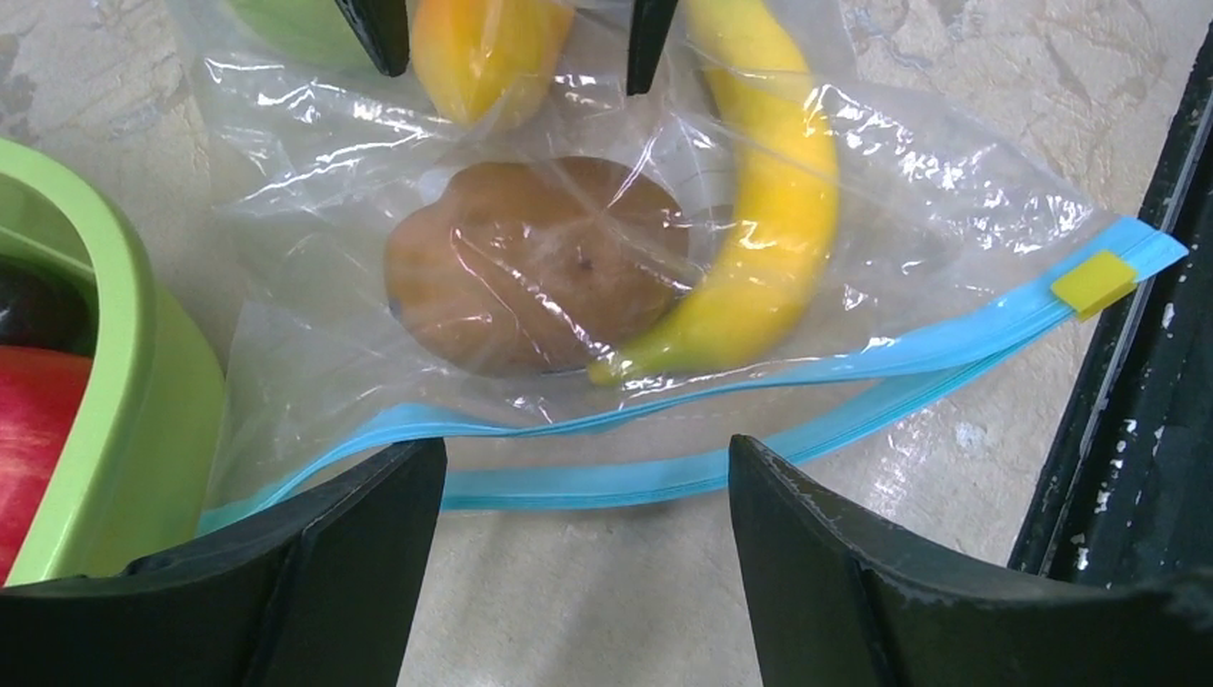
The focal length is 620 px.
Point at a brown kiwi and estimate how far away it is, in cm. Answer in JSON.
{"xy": [528, 278], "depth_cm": 17.5}
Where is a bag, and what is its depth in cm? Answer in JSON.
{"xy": [587, 278], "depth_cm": 17.8}
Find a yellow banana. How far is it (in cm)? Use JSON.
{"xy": [738, 311], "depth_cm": 19.2}
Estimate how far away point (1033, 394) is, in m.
0.20
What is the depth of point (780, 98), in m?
0.22
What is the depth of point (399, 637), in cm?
11.8
